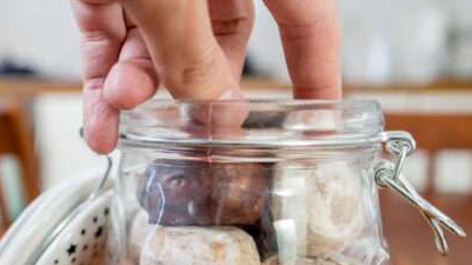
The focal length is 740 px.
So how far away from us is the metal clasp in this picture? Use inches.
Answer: About 11.3 inches.
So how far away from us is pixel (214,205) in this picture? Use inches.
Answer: About 10.6 inches.
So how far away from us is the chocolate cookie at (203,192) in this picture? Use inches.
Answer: About 10.6 inches.
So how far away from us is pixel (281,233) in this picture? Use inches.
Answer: About 10.7 inches.
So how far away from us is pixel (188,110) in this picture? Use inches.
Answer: About 10.4 inches.
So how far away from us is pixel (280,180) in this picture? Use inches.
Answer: About 10.9 inches.
